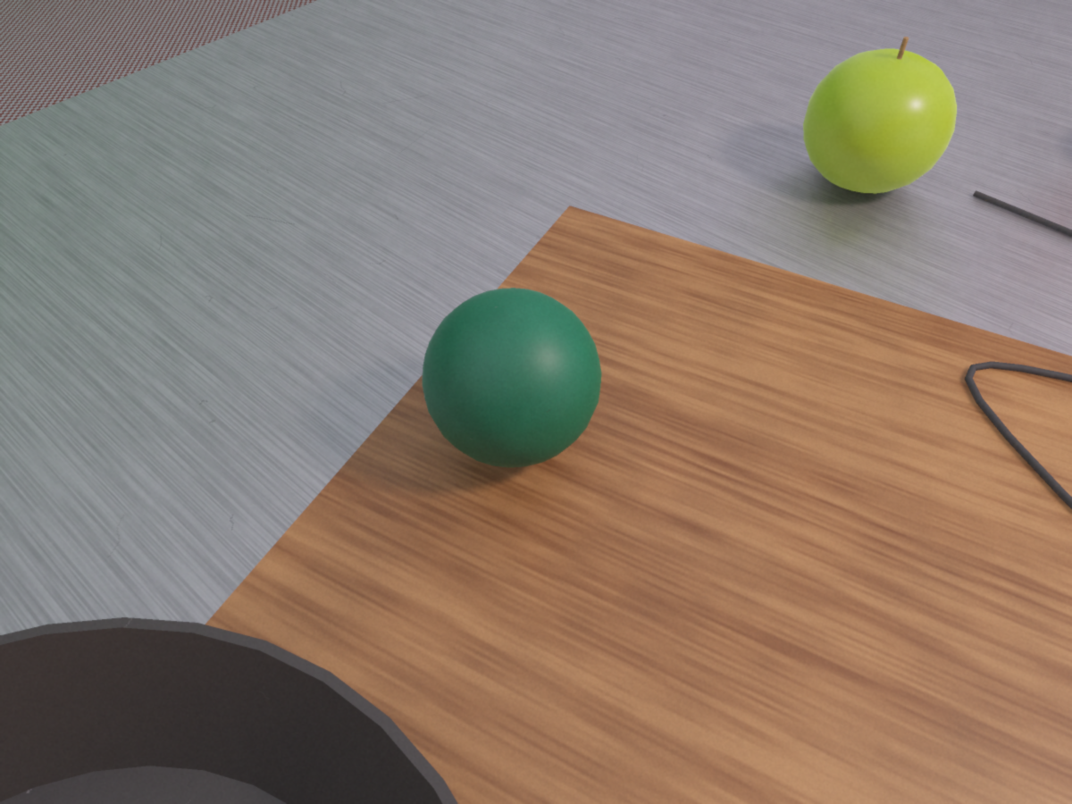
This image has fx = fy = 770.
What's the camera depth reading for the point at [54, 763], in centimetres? 22.3 centimetres
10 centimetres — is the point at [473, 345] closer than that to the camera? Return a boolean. false
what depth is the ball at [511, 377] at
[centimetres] 25.6 centimetres
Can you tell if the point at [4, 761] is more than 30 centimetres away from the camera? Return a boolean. false
